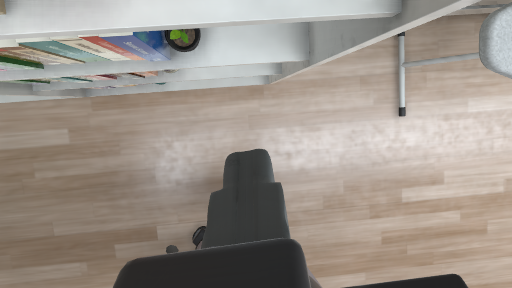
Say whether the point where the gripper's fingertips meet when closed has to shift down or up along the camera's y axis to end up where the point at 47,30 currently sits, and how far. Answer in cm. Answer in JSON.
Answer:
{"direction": "up", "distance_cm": 10.9}

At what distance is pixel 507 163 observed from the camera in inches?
59.95

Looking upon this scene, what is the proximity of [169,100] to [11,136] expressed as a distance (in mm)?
658

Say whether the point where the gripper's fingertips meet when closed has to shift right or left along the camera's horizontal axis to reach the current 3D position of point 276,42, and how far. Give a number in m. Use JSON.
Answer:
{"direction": "right", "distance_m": 0.041}

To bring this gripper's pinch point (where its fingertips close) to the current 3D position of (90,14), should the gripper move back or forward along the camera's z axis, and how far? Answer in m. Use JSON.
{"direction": "forward", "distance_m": 0.115}

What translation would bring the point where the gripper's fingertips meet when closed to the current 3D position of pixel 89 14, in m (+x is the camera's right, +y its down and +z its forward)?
(-0.136, -0.123, 0.115)

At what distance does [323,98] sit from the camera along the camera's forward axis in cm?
141.7

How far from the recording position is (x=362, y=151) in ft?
4.80

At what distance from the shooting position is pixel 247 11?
281 millimetres

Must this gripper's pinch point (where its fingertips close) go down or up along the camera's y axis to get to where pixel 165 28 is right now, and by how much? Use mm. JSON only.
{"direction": "up", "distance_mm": 117}

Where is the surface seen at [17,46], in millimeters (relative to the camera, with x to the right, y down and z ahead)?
(-301, -123, 413)

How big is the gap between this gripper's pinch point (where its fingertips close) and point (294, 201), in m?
1.34

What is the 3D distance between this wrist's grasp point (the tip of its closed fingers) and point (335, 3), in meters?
0.20

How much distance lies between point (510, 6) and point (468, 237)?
1.36 metres

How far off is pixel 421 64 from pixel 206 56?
3.506ft

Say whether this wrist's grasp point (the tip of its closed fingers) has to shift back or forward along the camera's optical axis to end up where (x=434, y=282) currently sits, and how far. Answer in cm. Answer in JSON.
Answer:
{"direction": "back", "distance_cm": 9.1}

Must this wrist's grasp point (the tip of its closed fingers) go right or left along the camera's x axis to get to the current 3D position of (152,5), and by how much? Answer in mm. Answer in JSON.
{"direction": "left", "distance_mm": 85}

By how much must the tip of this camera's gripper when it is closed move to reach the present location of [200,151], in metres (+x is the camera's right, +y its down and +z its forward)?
(-0.237, 0.017, 1.250)

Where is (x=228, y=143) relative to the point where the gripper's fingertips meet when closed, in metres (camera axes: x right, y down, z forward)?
(-0.117, -0.017, 1.254)

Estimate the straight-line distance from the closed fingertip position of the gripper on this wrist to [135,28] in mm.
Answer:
196
